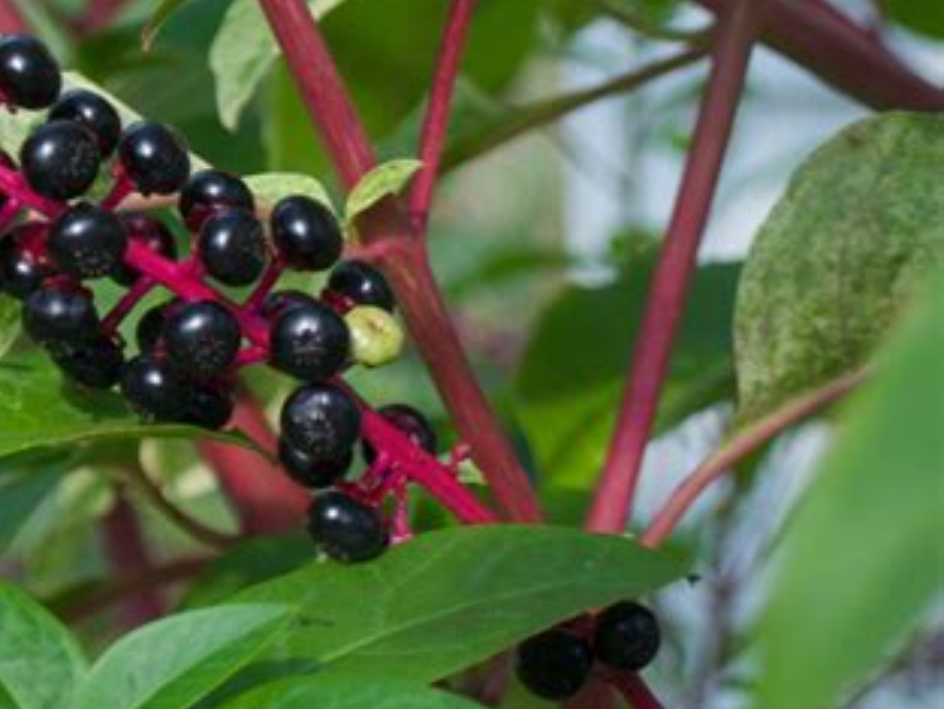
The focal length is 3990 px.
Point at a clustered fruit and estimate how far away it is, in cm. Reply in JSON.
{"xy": [589, 647], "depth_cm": 41.2}
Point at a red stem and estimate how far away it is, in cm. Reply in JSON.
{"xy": [704, 155], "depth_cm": 45.6}
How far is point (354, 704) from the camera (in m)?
0.35
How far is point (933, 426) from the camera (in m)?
0.25
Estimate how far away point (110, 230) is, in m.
0.40
